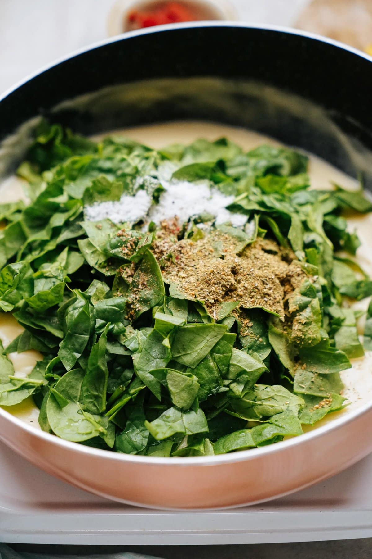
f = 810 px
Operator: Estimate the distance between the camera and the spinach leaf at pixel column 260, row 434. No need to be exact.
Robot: Approx. 0.41 metres.
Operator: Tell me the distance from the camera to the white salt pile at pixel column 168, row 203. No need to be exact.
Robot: Approx. 0.46 metres.
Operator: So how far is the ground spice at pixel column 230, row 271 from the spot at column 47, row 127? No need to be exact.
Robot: Approx. 0.19 metres.
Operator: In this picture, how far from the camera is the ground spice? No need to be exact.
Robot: Approx. 0.43 metres.
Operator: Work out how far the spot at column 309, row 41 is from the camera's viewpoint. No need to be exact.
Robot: Approx. 0.52 metres.
